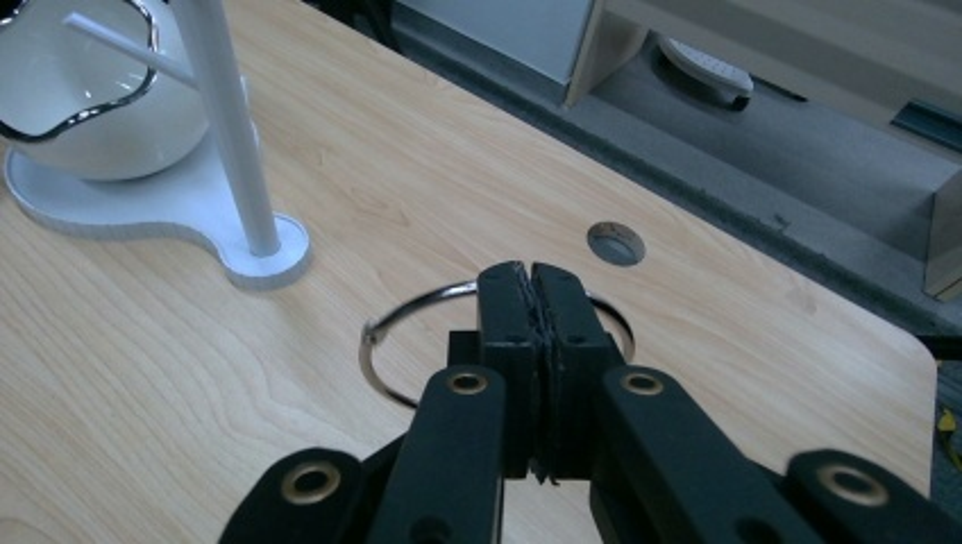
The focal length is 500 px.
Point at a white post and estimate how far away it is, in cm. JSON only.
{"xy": [228, 96], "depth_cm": 24.1}
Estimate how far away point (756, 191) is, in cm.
149.9
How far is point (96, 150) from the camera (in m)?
0.304
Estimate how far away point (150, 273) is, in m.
0.329
